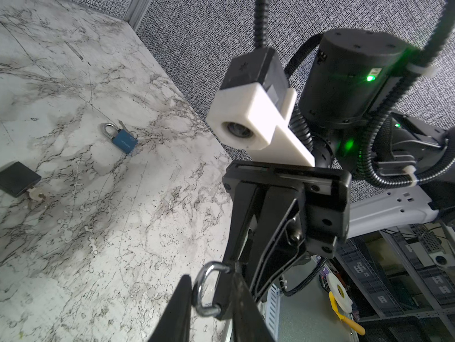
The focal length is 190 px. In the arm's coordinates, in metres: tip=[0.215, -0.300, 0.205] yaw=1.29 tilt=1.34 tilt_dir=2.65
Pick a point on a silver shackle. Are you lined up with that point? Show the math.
Silver shackle: pixel (198, 291)
Going straight down, the gripper lands at: (78, 339)
Offset right in the image ≈ -0.009 m (measured parallel to the ground, though from here the point appears right of the landing spot)
Offset up in the image ≈ -0.004 m
Image right, in the arm's axes = (cos(yaw), sin(yaw)) = (cos(1.29), sin(1.29)) = (0.277, 0.961)
Image up, in the arm's axes = (-sin(yaw), cos(yaw)) = (-0.961, 0.277)
Move = offset right * image right + offset up * image up = -0.009 * (0.277, 0.961) + (-0.004) * (-0.961, 0.277) = (0.001, -0.010) m
Target = tip + move = (0.215, -0.300) + (0.001, -0.010) = (0.216, -0.310) m
Distance to move = sqrt(0.001^2 + (-0.010)^2) = 0.010 m
Lined up (within 0.02 m)? 0.010 < 0.02, so yes
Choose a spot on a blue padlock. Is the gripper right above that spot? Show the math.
Blue padlock: pixel (123, 142)
Going straight down, the gripper lands at: (78, 339)
Offset right in the image ≈ -0.045 m (measured parallel to the ground, though from here the point appears right of the landing spot)
Offset up in the image ≈ 0.260 m
Image right, in the arm's axes = (cos(yaw), sin(yaw)) = (cos(1.29), sin(1.29)) = (0.277, 0.961)
Image up, in the arm's axes = (-sin(yaw), cos(yaw)) = (-0.961, 0.277)
Move = offset right * image right + offset up * image up = -0.045 * (0.277, 0.961) + 0.260 * (-0.961, 0.277) = (-0.262, 0.029) m
Target = tip + move = (0.215, -0.300) + (-0.262, 0.029) = (-0.047, -0.271) m
Distance to move = sqrt((-0.262)^2 + 0.029^2) = 0.264 m
Lined up (within 0.02 m)? 0.264 >= 0.02, so no
